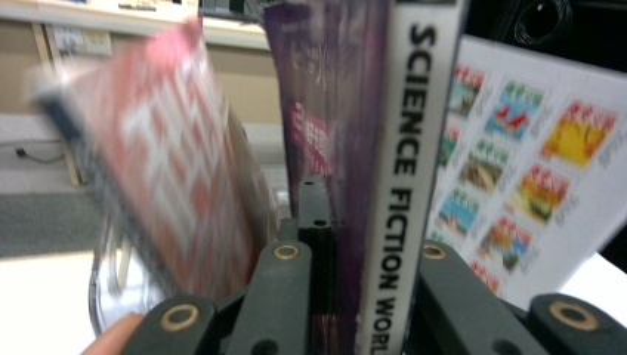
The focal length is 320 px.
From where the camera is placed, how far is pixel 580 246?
16.4 centimetres

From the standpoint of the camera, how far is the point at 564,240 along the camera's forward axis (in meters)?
0.169

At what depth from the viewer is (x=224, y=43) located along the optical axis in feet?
4.189

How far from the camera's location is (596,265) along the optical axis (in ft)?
1.513

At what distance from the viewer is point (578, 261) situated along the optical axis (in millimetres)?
165

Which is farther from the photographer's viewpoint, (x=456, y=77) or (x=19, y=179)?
(x=19, y=179)

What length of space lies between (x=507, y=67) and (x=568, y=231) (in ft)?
0.311

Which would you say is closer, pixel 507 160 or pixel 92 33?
pixel 507 160

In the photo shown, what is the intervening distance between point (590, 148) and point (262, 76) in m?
1.366

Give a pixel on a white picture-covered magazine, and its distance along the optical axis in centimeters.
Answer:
(516, 170), 18.4 centimeters

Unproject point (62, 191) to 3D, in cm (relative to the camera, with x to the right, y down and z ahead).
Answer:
(-107.7, 5.8, 137.1)

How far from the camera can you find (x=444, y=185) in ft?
0.722

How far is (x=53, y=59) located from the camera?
115.1 cm

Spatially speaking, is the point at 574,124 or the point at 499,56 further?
the point at 499,56

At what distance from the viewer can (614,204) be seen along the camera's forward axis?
152 millimetres

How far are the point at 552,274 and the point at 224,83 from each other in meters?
1.375

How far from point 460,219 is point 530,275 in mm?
49

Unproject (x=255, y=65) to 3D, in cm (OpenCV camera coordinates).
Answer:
(-24.5, -47.9, 136.5)

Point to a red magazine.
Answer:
(163, 161)
